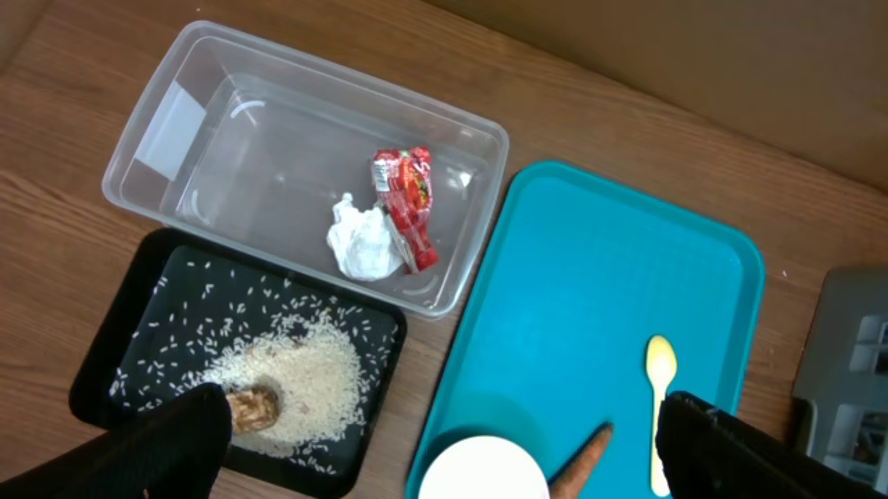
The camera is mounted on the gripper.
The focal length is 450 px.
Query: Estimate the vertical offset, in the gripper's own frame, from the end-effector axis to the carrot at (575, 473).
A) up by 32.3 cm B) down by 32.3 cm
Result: B)
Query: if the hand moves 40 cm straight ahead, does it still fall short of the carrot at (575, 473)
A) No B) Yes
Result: A)
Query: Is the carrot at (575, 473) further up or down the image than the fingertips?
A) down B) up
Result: A)
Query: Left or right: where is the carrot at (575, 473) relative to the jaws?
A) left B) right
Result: B)
